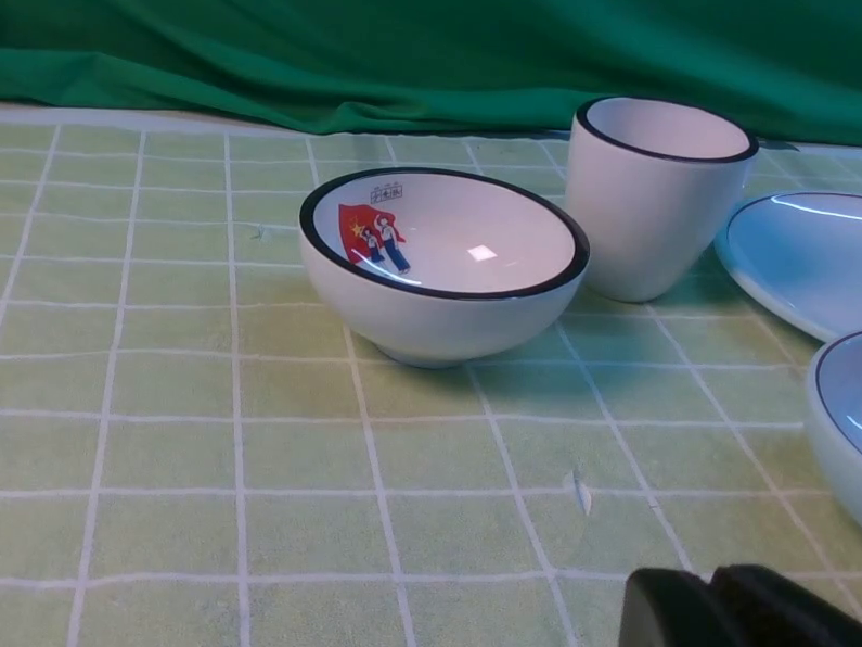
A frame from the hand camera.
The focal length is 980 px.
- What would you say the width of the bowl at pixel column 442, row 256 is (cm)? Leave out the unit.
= 10.3
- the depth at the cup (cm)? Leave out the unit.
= 39.0
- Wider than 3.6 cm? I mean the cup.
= yes
